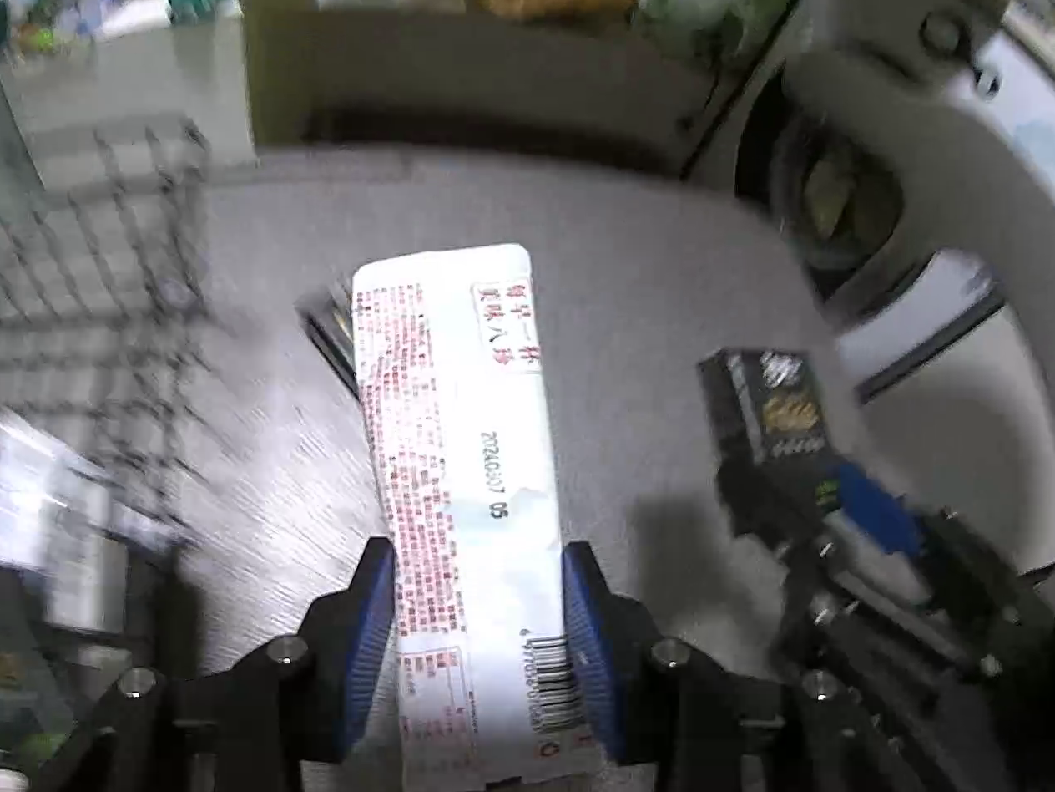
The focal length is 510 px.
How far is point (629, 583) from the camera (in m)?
0.25
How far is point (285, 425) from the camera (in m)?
0.25
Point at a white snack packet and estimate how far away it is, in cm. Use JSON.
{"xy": [444, 327], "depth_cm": 14.5}
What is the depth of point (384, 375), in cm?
13.9
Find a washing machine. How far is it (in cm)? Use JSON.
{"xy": [769, 149], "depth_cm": 68.4}
